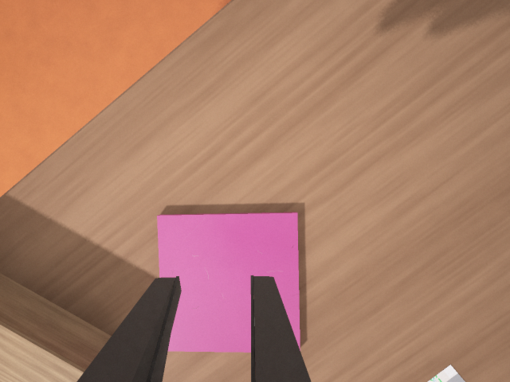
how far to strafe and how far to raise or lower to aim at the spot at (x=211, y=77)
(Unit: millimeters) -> left: 11 millimeters, then up: 35 millimeters
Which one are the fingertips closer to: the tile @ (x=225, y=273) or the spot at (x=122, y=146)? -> the tile @ (x=225, y=273)
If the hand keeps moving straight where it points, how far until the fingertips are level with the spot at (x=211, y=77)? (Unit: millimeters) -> approx. 112 millimeters
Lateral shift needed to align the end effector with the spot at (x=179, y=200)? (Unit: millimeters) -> left: 29 millimeters
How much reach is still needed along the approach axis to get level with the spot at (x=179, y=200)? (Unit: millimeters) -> approx. 83 millimeters
